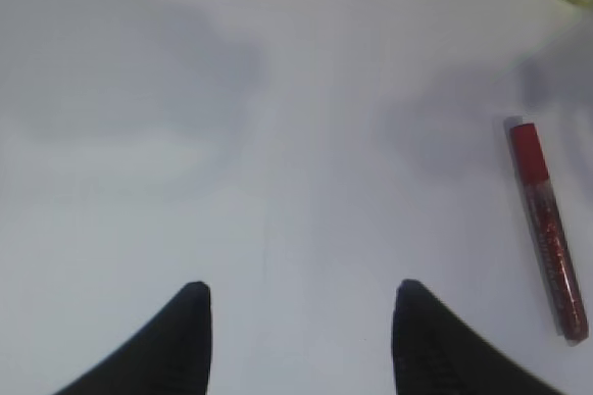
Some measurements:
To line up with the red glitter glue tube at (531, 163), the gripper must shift right.
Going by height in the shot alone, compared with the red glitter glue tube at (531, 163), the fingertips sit lower.
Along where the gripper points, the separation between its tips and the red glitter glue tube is 0.16 m.
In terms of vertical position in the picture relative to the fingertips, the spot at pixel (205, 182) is further up.
